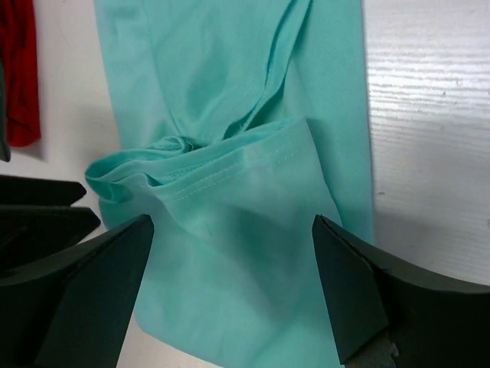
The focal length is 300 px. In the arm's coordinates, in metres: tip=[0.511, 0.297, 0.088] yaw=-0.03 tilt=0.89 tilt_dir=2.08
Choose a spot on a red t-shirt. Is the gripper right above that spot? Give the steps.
Red t-shirt: pixel (19, 77)
Where the gripper would land: (266, 208)
Error right in the picture ≈ -0.322 m
Error up in the picture ≈ 0.109 m
Picture right, in the arm's axes = (cos(yaw), sin(yaw)) = (cos(-0.03), sin(-0.03)) = (1.000, -0.030)
Picture up, in the arm's axes = (-sin(yaw), cos(yaw)) = (0.030, 1.000)
Move = error right × picture right + error up × picture up = -0.322 × (1.000, -0.030) + 0.109 × (0.030, 1.000) = (-0.319, 0.119) m
New position = tip + move = (0.511, 0.297) + (-0.319, 0.119) = (0.192, 0.416) m
Length of the move = √((-0.319)² + 0.119²) = 0.340 m
Lined up (within 0.02 m)? 0.340 ≥ 0.02, so no
